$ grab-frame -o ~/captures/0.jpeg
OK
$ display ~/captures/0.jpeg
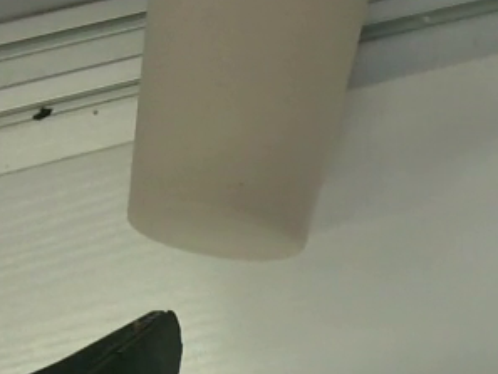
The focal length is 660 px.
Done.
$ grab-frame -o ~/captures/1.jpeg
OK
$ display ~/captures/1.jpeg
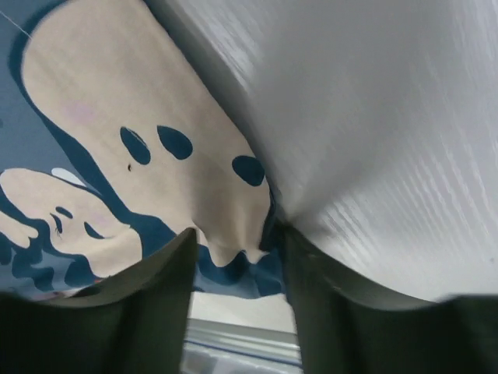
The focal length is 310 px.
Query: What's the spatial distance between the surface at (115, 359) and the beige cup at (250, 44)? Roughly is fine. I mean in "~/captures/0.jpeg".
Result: My estimate is 13 centimetres.
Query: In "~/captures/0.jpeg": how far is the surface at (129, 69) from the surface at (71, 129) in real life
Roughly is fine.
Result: ~4 centimetres
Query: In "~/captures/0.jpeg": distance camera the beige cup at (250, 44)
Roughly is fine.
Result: Its depth is about 23 centimetres.
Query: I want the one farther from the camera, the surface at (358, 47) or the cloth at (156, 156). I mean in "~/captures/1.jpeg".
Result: The more distant is the cloth at (156, 156).
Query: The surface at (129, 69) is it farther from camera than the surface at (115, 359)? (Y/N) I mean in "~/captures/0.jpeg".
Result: Y.
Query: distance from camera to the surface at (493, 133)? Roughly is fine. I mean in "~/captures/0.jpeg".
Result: 28 centimetres.
